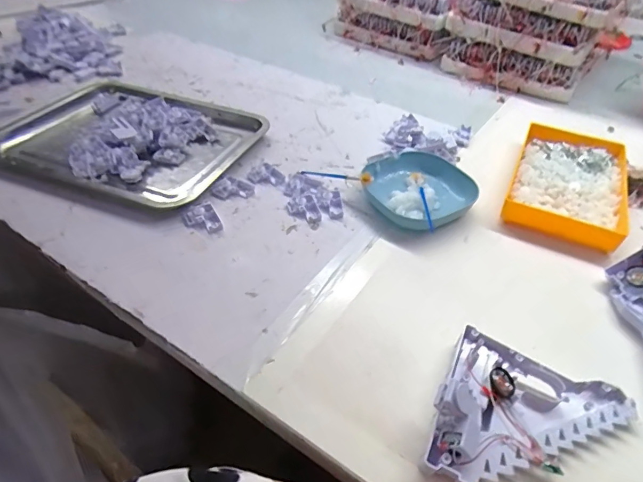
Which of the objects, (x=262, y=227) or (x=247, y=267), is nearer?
(x=247, y=267)

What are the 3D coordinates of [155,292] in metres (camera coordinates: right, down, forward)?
(-0.174, 0.055, 0.461)

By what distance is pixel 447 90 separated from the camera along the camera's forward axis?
2.831 feet

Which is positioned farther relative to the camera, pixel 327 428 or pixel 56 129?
pixel 56 129

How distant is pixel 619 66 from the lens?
3.111 feet

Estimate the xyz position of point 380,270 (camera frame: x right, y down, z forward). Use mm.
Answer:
(68, 33, 480)

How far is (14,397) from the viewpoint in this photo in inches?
25.40

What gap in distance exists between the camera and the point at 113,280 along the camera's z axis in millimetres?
472

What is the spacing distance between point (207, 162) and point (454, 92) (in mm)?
532

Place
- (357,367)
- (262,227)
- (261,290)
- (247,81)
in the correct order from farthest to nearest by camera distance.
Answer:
(247,81)
(262,227)
(261,290)
(357,367)

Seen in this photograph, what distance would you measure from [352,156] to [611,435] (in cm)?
47.0

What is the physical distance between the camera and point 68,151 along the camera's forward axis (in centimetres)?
63.7

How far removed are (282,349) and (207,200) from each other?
0.246 meters

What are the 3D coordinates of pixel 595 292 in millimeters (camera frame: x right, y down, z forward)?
(314, 59, 463)

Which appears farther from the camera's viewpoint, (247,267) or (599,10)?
(599,10)

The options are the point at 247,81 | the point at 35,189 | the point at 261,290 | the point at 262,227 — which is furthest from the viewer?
the point at 247,81

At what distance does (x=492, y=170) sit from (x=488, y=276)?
0.729 ft

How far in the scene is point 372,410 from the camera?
1.190 feet

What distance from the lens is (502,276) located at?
488 mm

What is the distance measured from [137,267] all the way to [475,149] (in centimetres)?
52.7

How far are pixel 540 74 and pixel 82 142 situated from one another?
0.804 meters

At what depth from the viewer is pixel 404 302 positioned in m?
0.448

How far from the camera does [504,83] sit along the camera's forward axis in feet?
2.792
